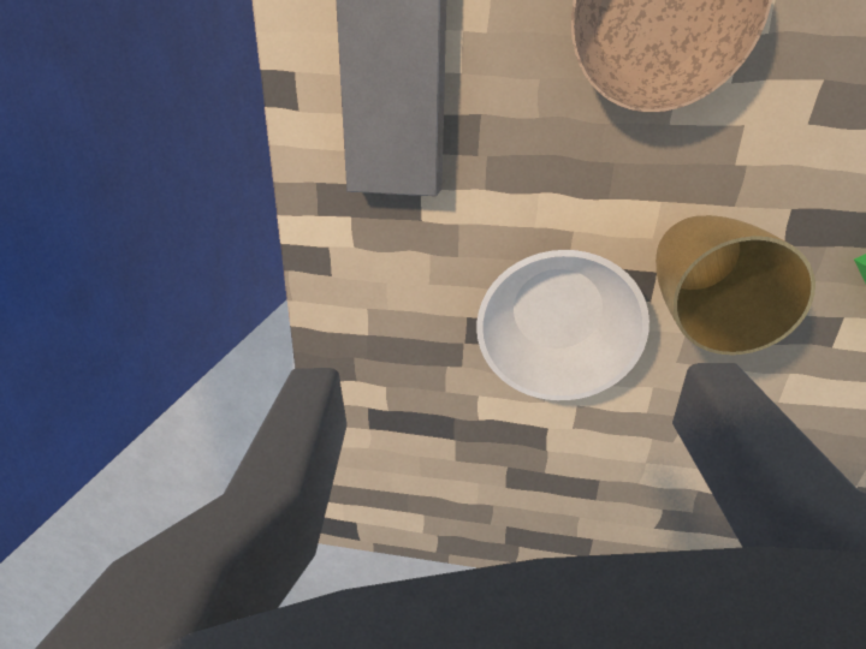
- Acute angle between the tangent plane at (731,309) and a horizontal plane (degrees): 83 degrees
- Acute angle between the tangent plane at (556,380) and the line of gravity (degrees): 30 degrees
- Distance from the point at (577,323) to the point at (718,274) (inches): 3.7 inches
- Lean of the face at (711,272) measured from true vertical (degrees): 90 degrees
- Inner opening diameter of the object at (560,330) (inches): 4.0 inches
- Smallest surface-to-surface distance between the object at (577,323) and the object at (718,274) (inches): 0.4 inches
